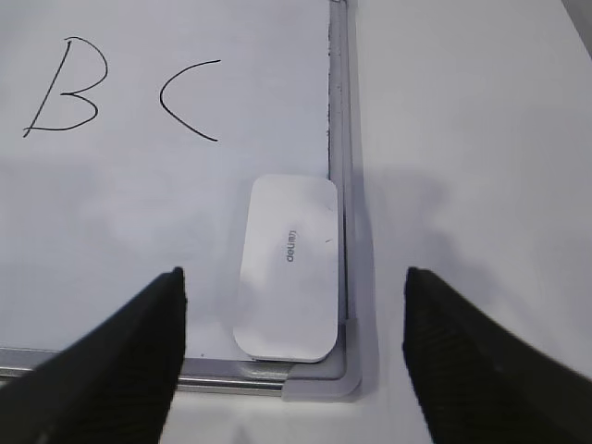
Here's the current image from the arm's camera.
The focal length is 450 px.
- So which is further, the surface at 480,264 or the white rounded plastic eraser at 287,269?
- The surface at 480,264 is further away.
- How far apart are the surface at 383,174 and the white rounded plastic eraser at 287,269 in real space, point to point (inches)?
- Just about 5.5 inches.
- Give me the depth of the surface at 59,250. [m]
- It's roughly 0.322 metres from the lens.
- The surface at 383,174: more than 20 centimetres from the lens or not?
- yes
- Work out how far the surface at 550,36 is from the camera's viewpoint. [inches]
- Somewhere near 19.6 inches.
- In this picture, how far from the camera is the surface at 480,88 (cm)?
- 44.6 centimetres or so.
